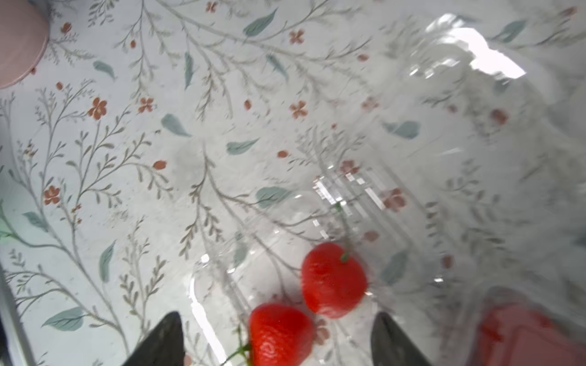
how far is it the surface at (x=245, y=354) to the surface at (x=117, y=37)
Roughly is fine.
27 cm
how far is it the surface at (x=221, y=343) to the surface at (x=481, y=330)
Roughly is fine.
16 cm
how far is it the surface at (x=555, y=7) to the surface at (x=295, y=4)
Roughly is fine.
20 cm
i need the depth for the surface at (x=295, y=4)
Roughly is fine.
26 cm
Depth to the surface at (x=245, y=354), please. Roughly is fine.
20 cm
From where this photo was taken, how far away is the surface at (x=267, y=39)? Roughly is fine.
25 cm
